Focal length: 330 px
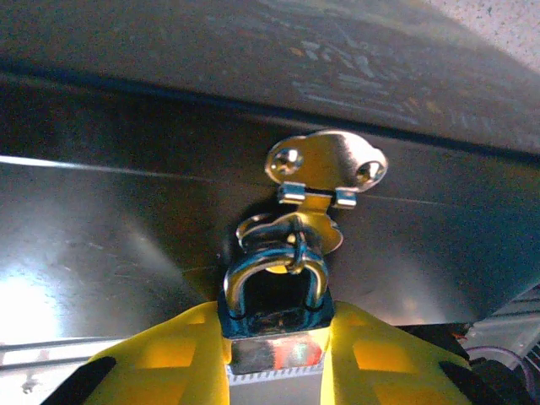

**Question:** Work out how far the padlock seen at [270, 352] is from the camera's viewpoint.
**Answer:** About 3.4 inches.

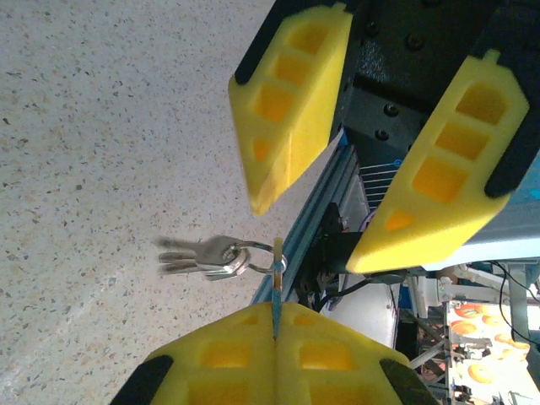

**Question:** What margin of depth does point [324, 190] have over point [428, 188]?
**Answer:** About 19.3 inches.

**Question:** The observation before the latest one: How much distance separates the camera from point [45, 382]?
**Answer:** About 13.4 inches.

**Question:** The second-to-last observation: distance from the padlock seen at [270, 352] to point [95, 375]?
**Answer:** About 1.7 inches.

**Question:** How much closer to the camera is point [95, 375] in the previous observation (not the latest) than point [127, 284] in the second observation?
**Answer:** 6.3 inches.

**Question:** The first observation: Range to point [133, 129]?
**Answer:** About 2.1 inches.

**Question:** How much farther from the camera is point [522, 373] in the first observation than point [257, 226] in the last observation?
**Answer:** 9.9 inches.

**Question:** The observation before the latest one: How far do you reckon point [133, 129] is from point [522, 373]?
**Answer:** About 32.4 inches.

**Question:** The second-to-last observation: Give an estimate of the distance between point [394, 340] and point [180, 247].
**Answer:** About 2.0 inches.

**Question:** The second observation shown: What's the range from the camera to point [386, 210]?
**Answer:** About 3.3 inches.

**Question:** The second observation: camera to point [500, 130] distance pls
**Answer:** About 3.2 inches.

